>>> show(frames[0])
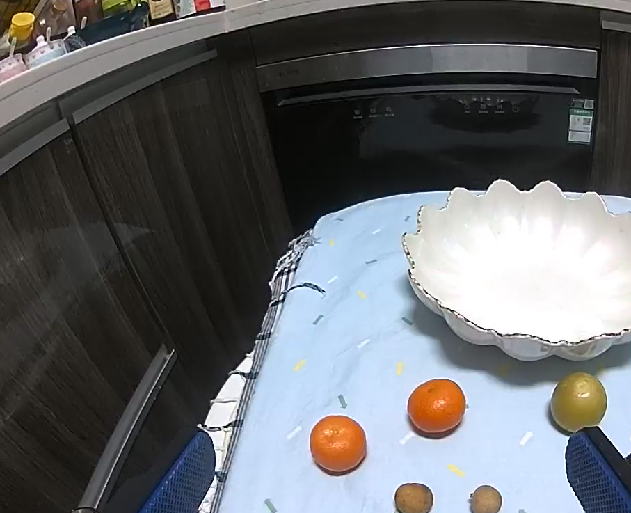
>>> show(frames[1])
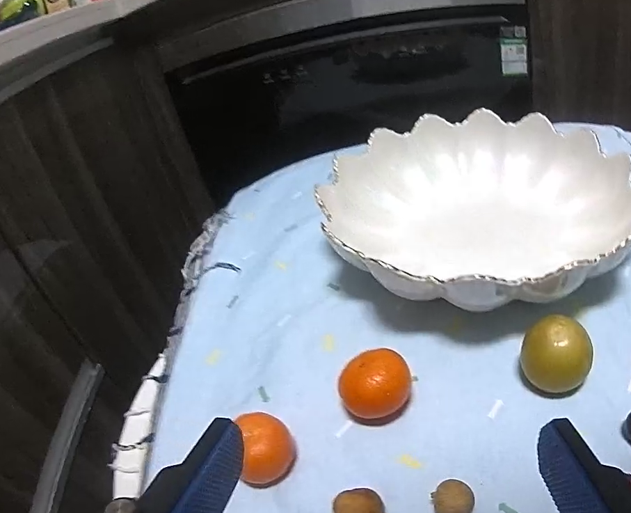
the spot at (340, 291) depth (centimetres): 35.6
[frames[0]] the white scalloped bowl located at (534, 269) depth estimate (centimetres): 44.1
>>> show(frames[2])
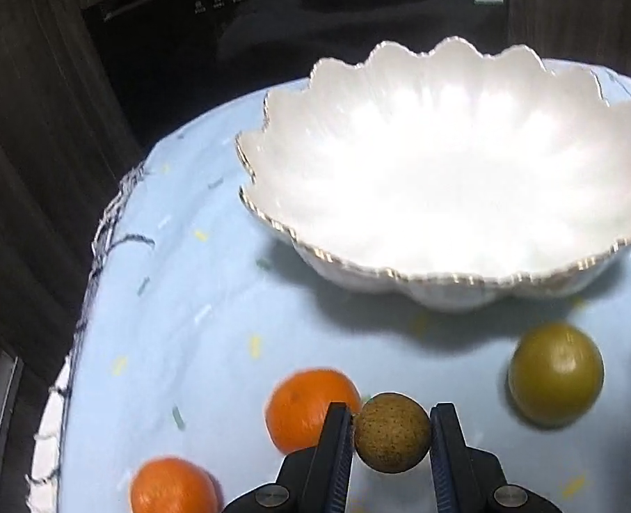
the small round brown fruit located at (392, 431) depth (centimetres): 9.8
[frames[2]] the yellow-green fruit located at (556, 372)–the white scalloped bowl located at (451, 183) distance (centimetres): 17.5
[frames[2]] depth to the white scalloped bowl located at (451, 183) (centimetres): 29.7
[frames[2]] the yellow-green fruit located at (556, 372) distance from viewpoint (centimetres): 15.5
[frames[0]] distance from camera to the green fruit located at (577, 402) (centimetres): 26.0
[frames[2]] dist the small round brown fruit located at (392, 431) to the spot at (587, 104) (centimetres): 30.7
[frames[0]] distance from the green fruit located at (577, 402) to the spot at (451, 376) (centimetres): 11.9
